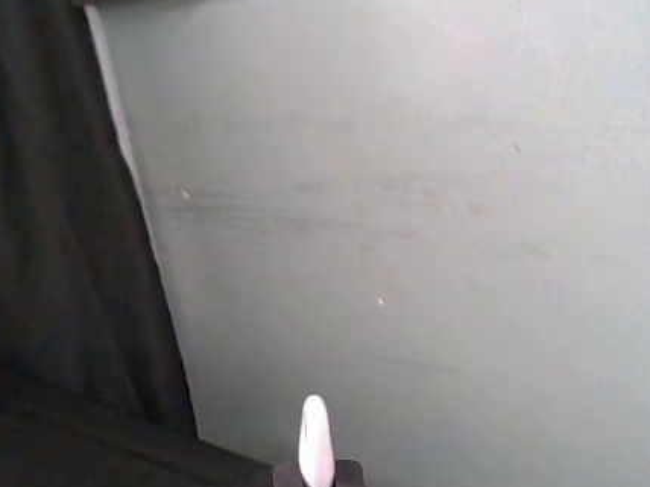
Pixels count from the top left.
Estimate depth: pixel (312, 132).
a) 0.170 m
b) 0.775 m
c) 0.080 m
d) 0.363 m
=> b
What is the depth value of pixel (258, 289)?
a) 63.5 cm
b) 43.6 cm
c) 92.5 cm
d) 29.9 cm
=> c
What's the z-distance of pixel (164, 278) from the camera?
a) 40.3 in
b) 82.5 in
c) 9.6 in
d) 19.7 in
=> a
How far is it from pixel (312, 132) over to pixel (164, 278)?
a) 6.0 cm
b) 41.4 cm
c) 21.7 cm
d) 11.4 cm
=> b
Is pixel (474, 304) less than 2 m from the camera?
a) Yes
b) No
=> a
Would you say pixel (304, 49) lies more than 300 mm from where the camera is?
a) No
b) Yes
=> b
